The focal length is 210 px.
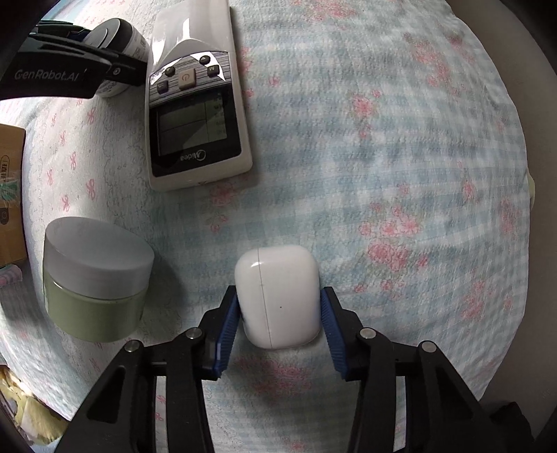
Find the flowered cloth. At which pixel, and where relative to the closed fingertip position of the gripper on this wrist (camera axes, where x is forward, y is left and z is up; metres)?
(383, 174), offset (-0.018, -0.060, 0.074)

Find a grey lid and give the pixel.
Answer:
(94,283)

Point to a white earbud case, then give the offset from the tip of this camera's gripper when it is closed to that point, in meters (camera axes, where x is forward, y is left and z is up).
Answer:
(278, 295), offset (-0.027, 0.001, 0.009)

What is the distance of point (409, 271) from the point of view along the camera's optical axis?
0.12m

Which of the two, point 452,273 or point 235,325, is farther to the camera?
point 452,273

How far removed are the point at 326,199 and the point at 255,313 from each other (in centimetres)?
7.0

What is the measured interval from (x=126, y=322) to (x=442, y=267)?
0.20 meters

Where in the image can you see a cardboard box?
(12, 195)

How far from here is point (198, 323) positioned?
0.12m

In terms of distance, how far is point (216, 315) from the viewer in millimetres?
88

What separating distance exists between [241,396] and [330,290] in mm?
106

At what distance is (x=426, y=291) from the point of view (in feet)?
0.39

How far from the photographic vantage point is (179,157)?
9.5cm

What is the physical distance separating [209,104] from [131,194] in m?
0.07

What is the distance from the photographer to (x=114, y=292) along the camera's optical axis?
0.233 ft

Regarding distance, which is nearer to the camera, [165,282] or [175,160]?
[175,160]

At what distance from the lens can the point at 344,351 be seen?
0.07m

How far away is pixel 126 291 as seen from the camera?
0.08m

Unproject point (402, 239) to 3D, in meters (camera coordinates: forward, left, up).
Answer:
(0.114, -0.075, 0.000)

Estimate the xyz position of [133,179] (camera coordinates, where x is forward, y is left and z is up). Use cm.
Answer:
(10.8, 9.1, 3.7)
